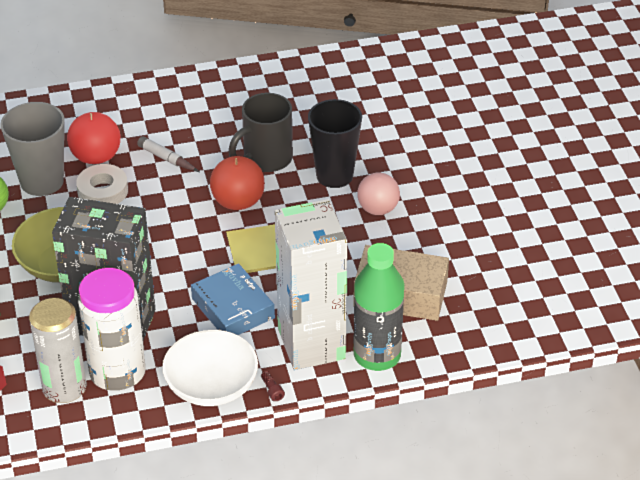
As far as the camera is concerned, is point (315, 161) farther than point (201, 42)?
No

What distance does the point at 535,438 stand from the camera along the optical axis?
2.951 m

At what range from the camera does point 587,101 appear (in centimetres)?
239.3

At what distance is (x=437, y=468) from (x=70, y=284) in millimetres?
1090

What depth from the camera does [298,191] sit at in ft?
7.402

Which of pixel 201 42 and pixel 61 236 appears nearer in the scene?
pixel 61 236

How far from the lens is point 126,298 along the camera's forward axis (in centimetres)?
190.5

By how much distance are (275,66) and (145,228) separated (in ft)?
1.780

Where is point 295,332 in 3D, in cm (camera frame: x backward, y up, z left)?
(-197.6, -11.0, 2.9)

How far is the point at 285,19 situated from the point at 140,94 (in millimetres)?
1442

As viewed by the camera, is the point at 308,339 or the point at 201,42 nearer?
the point at 308,339

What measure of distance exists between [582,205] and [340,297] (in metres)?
0.446

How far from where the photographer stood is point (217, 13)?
12.547 feet

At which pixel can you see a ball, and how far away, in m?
[378, 193], 2.182 m

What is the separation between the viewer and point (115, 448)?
6.405ft

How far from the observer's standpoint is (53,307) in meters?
1.916

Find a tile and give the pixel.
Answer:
(253,248)

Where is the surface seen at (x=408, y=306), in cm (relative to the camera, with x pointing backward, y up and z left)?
(-207.6, -8.3, -11.1)

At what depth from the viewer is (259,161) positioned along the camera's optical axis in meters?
2.274
